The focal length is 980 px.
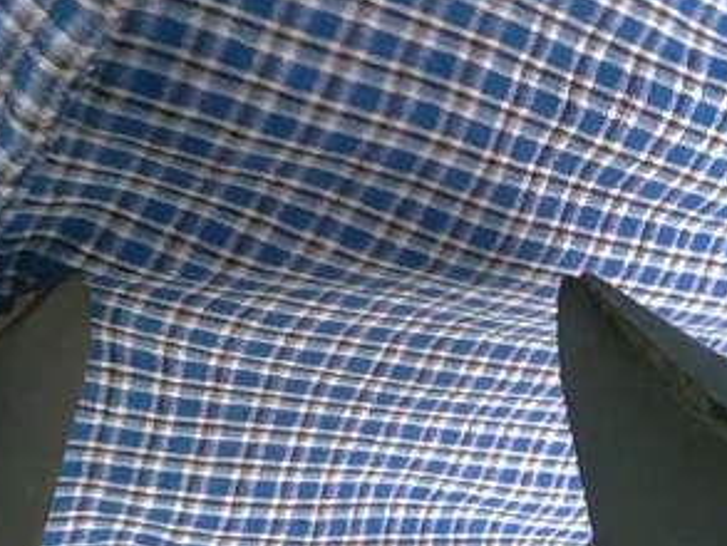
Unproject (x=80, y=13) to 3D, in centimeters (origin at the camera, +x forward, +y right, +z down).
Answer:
(11.7, -3.5, -3.2)

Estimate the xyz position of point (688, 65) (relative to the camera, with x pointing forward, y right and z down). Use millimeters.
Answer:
(157, 53, -34)

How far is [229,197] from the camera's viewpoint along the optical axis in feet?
0.477

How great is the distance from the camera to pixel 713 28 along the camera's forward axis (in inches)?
6.15

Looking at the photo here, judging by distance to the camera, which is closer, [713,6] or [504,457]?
[713,6]

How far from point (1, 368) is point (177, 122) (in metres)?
0.042

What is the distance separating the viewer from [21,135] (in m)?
0.126

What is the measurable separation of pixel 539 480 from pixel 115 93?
0.113 meters

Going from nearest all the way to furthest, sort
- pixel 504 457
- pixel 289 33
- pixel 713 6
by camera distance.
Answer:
pixel 289 33 < pixel 713 6 < pixel 504 457

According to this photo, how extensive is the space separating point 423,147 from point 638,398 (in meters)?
0.055

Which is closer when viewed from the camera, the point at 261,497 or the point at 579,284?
the point at 579,284

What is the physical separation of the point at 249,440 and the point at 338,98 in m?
0.062

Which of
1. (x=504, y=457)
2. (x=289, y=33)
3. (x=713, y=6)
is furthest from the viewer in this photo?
(x=504, y=457)

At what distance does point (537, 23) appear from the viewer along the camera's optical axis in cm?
14.6

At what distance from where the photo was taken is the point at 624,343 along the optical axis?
4.61 inches

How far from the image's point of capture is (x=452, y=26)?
142 millimetres

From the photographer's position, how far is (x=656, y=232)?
17.1 cm

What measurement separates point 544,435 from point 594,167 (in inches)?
2.21

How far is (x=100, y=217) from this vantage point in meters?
0.142

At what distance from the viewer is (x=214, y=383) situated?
0.161 metres

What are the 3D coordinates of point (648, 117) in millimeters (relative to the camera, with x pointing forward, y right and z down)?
(159, 47, -26)

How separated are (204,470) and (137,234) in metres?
0.045

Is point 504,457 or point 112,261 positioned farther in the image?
point 504,457
